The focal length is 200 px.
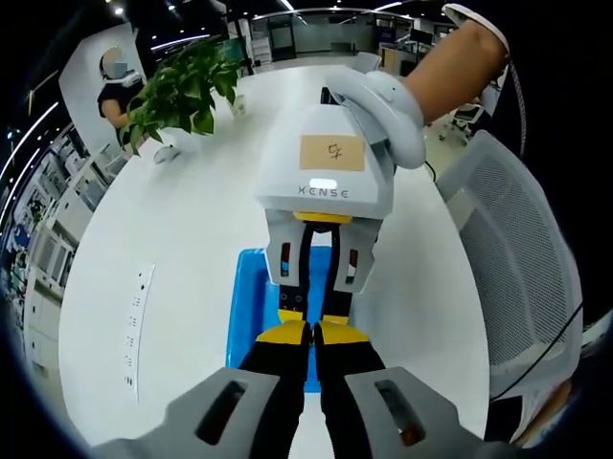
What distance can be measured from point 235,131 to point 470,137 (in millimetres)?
2448

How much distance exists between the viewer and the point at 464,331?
0.199 meters

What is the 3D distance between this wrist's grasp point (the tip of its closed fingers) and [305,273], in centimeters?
4.8

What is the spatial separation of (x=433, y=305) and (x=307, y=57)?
6491 mm

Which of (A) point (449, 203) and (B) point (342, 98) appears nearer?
(B) point (342, 98)

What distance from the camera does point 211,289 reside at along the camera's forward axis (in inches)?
10.87

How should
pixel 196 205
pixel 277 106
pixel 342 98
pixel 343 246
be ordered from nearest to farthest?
1. pixel 342 98
2. pixel 343 246
3. pixel 196 205
4. pixel 277 106

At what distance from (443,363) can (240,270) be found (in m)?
0.298

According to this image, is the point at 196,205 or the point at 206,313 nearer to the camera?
the point at 206,313

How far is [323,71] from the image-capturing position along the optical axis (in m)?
1.029

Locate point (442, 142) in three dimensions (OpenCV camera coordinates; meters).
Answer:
(1.416, -0.941, 1.677)

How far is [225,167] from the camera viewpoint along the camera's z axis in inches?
17.62

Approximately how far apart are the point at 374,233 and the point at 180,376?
32.7 centimetres

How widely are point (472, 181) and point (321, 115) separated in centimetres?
37.6

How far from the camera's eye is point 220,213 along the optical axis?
14.27 inches

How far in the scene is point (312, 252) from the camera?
0.244 metres

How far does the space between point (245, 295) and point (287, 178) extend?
8.11 inches

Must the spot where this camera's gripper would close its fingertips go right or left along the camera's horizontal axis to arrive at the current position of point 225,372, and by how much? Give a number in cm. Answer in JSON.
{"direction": "left", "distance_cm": 3.3}

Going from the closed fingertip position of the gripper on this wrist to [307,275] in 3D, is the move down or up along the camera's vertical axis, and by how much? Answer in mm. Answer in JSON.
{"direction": "up", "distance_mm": 23}

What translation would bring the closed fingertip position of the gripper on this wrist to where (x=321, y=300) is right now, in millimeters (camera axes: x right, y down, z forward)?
(10, 33, 138)

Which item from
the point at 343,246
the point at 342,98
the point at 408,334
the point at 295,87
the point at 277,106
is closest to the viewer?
the point at 342,98

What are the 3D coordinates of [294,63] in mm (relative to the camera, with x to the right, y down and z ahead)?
(-409, -4225, 3800)

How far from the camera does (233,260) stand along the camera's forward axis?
303 mm

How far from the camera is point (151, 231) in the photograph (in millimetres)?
359

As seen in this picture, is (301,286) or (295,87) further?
(295,87)

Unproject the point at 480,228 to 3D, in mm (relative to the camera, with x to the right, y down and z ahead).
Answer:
(324, -5, 285)

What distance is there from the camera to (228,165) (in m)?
0.452
